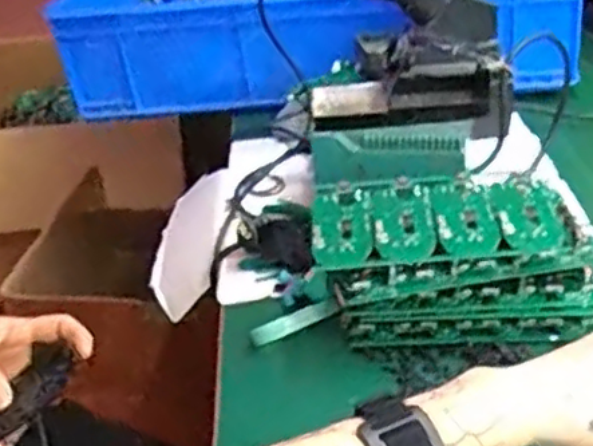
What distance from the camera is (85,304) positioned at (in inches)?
42.48

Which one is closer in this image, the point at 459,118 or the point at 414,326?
the point at 414,326

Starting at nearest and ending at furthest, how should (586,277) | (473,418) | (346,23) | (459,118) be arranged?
(473,418) → (586,277) → (459,118) → (346,23)

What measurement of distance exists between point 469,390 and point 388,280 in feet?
0.649

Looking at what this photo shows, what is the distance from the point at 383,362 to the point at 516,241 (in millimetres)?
135

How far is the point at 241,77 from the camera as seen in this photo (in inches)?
42.21

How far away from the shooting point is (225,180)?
0.932 m

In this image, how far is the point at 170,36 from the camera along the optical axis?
101.6 cm

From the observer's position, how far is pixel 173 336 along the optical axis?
44.19 inches

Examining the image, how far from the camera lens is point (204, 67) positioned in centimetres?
105.6

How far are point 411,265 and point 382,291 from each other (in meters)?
0.029

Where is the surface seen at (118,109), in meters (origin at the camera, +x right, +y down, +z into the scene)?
(-0.223, -0.144, 1.080)

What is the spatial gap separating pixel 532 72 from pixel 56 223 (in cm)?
79.6

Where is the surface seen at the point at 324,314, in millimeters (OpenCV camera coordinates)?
(23, 73, 668)

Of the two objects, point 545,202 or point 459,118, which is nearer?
point 545,202

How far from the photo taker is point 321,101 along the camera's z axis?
2.577ft

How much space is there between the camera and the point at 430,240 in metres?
0.614

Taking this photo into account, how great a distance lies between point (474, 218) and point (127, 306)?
590 millimetres

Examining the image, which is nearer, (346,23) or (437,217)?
(437,217)

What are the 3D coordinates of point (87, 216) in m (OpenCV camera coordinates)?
(-0.341, -0.011, 1.410)

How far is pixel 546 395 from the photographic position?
420 mm

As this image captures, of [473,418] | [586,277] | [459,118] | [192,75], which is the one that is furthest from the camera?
[192,75]

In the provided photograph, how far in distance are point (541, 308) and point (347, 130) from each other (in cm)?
24.7
